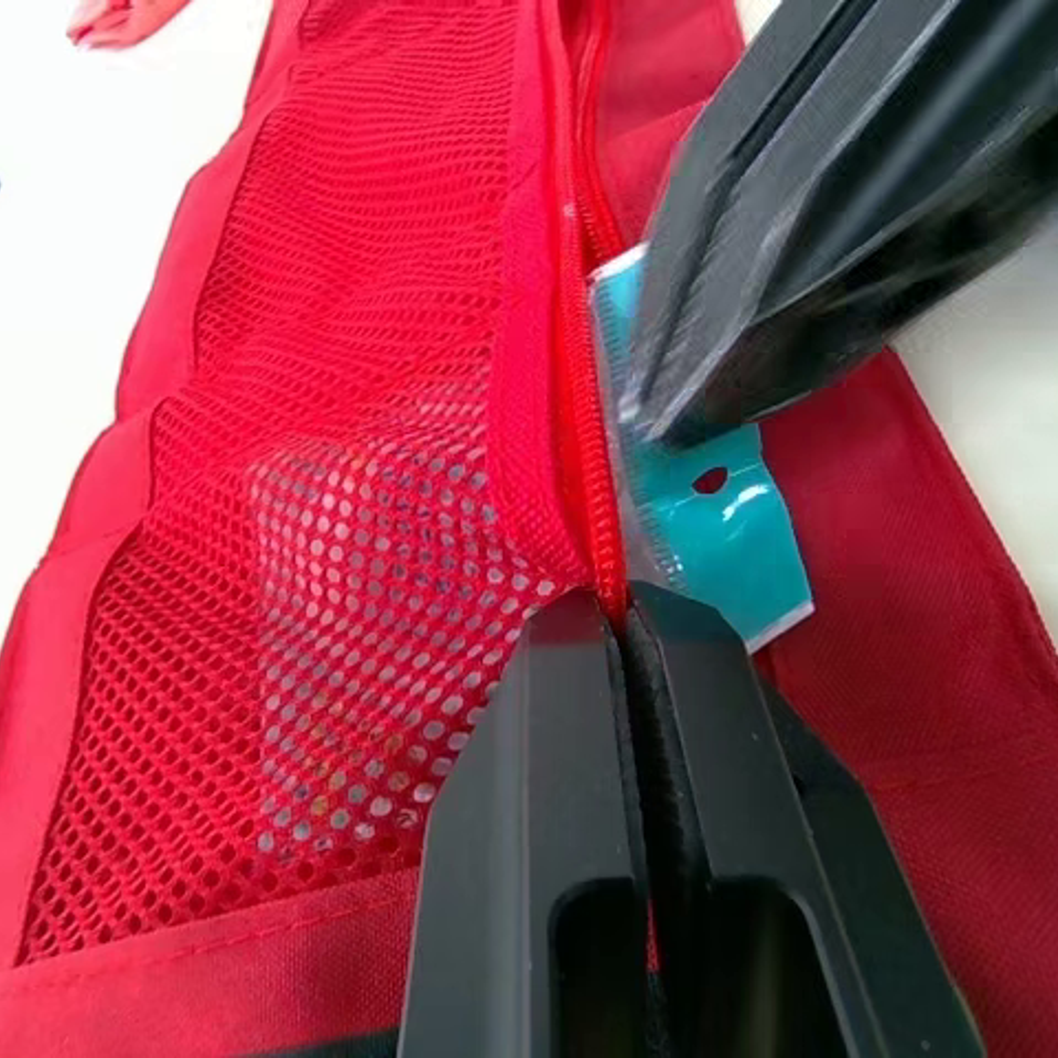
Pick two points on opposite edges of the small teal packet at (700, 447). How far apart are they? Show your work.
Real span ≈ 1.8 cm
Edges: (618, 475), (758, 428)
Span in pixels = √((758 - 618)² + (475 - 428)²) = 148 px
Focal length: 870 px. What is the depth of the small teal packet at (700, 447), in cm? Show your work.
Depth = focal length × real span / span in pixels = 870 × 1.8 / 148 = 10.6 cm
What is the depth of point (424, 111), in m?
0.191
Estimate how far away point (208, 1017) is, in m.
0.100
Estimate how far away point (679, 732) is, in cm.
6.6
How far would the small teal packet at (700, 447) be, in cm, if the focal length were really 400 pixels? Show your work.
Depth = focal length × real span / span in pixels = 400 × 1.8 / 148 = 4.9 cm
